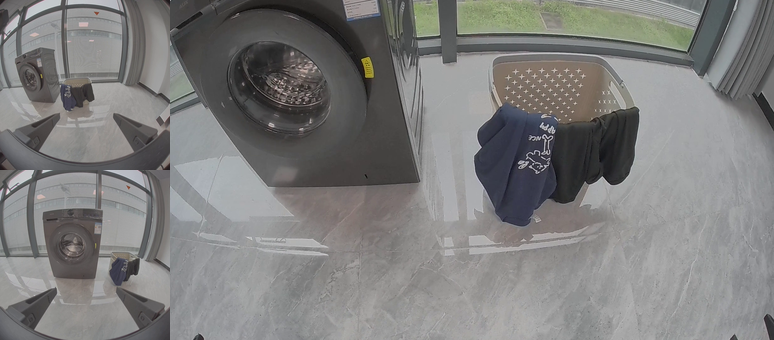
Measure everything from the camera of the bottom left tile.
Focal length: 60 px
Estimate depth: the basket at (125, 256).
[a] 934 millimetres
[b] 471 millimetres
[a] 934 millimetres
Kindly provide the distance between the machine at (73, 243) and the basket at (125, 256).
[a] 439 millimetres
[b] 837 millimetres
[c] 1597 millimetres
[b] 837 millimetres
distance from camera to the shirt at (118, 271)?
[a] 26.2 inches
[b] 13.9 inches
[a] 26.2 inches
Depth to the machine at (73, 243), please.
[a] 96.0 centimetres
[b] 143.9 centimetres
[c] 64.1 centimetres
[c] 64.1 centimetres
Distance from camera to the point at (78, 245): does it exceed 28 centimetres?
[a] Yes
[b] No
[a] Yes
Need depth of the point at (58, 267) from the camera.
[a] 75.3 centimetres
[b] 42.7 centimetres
[a] 75.3 centimetres
